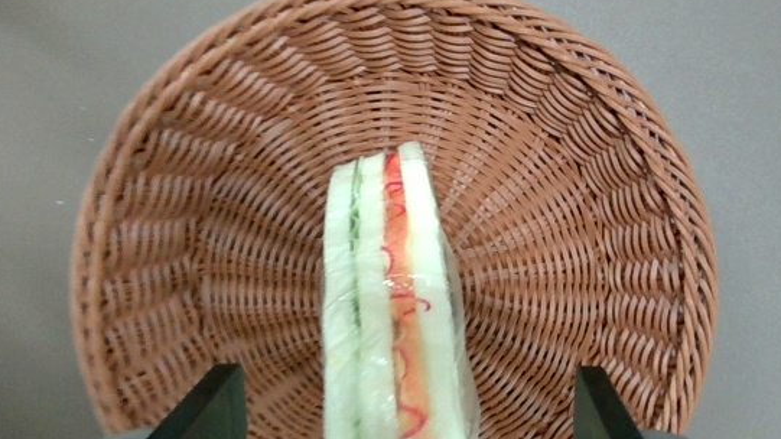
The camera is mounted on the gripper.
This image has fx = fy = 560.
(1) How far is the sandwich seen at (x=396, y=318) from my fingertips? Use centimetres.
Solution: 5.1 cm.
(2) whats the distance to the basket seen at (x=596, y=130) from the gripper fingers
Use centimetres.
Solution: 15.2 cm.
